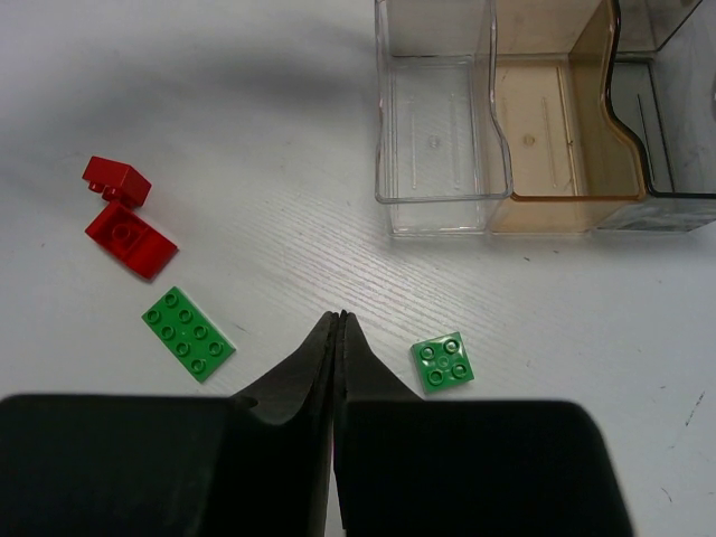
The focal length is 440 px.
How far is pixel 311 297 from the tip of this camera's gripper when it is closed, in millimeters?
167

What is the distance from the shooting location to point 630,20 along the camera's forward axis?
32.2 centimetres

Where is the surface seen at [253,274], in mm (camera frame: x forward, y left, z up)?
(320, 77, 0)

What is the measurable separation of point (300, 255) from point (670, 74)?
0.319 m

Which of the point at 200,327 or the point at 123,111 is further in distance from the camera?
the point at 123,111

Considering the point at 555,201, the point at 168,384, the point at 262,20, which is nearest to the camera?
the point at 555,201

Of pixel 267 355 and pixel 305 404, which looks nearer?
pixel 305 404

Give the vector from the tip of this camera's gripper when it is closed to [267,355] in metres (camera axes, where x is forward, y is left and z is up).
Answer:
(0.154, 0.056, -0.039)

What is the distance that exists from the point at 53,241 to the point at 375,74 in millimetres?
287

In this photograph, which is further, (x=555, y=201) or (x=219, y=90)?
(x=219, y=90)

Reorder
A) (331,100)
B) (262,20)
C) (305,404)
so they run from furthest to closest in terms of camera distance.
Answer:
(262,20) > (331,100) > (305,404)

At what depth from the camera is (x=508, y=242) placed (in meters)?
0.318

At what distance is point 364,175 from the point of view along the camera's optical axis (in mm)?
337

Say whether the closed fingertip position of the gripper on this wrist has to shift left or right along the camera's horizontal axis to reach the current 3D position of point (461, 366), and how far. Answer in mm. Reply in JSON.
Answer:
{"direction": "right", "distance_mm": 72}

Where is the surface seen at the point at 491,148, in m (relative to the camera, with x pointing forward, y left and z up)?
(0.315, -0.096, 0.092)

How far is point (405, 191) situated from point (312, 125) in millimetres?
94

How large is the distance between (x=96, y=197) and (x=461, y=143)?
11.39 inches

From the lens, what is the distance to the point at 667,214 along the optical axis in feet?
0.910

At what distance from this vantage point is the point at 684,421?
0.281 metres

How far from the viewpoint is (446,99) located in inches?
13.84

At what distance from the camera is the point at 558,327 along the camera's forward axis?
11.84 inches

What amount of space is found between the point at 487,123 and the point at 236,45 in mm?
225

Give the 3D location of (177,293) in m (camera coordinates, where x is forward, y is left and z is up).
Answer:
(0.312, 0.129, -0.013)

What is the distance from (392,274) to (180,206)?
171mm

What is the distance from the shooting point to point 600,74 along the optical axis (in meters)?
0.300

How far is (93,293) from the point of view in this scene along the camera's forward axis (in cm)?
32.1

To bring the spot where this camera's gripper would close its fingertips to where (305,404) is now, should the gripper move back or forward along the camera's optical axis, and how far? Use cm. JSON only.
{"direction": "back", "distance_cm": 7.6}
